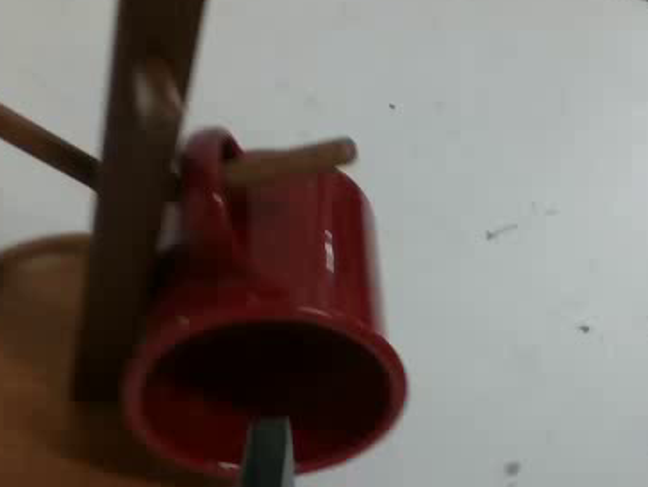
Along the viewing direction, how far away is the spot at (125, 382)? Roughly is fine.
36 cm.

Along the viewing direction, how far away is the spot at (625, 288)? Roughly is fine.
58 cm.

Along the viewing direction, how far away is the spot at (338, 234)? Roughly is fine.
38 cm.

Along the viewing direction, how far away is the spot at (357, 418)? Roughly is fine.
41 cm.

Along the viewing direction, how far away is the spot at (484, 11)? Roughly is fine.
70 cm.

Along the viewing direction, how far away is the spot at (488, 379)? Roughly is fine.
52 cm.

